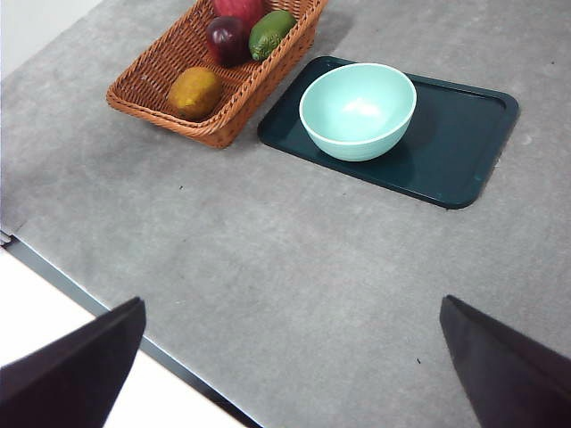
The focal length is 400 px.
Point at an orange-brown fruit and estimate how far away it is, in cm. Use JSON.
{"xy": [194, 93], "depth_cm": 49.1}
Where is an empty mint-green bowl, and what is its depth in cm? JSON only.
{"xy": [357, 110], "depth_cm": 47.1}
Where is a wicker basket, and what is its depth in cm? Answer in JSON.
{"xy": [152, 76], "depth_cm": 54.7}
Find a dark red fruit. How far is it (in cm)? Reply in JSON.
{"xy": [226, 39], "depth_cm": 53.0}
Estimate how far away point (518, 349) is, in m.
0.088
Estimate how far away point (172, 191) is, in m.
0.480
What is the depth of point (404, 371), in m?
0.324
